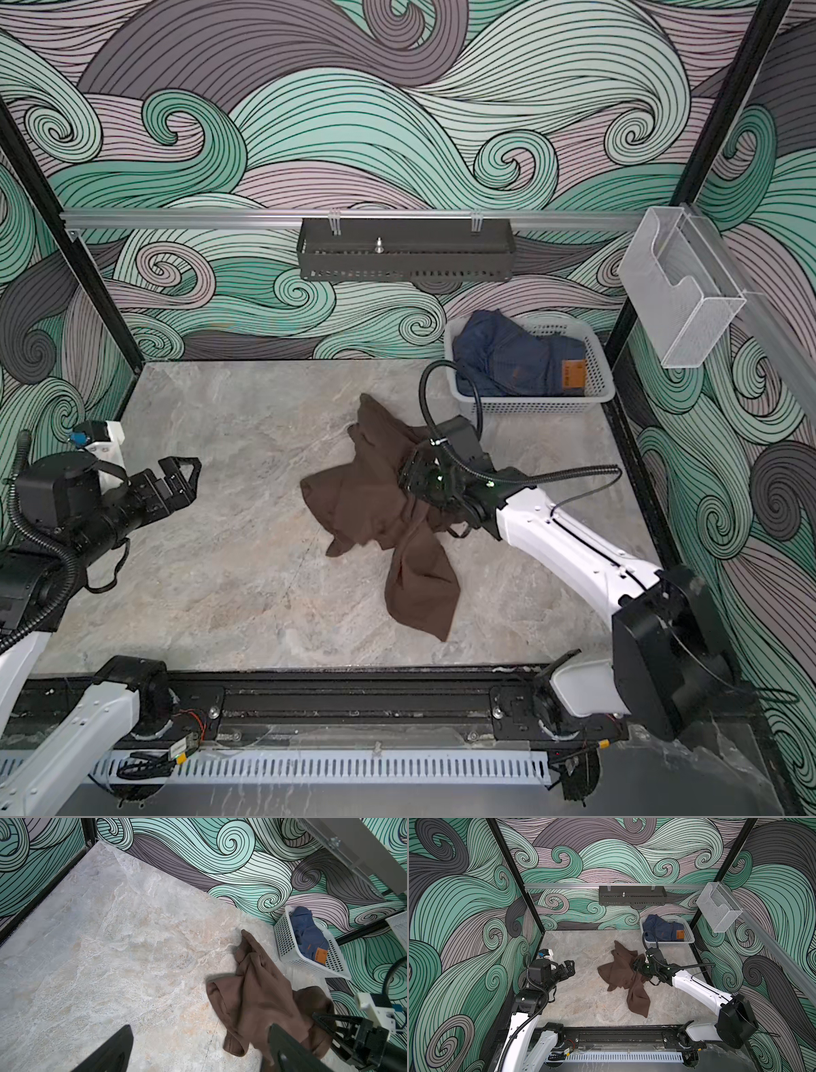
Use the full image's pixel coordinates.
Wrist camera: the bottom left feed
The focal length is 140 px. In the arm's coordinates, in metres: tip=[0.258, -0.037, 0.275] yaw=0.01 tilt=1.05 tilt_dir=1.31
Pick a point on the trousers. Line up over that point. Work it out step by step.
Trousers: pixel (260, 994)
Going straight down, the gripper lands at: (145, 1035)
Gap right in the picture ~ 0.266 m
Gap up in the picture ~ 0.087 m
Picture right, in the arm's axes = (cos(yaw), sin(yaw)) = (cos(0.01), sin(0.01)) = (1.000, 0.010)
Picture up, in the arm's axes = (-sin(yaw), cos(yaw)) = (-0.010, 1.000)
Move = gap right * picture right + gap up * picture up = 0.266 * (1.000, 0.010) + 0.087 * (-0.010, 1.000) = (0.265, 0.090) m
Goal = tip + move = (0.258, -0.037) + (0.265, 0.090) = (0.523, 0.053) m
Distance to move = sqrt(0.265**2 + 0.090**2) = 0.280 m
Lined up before moving (within 0.02 m)? 0.280 >= 0.02, so no
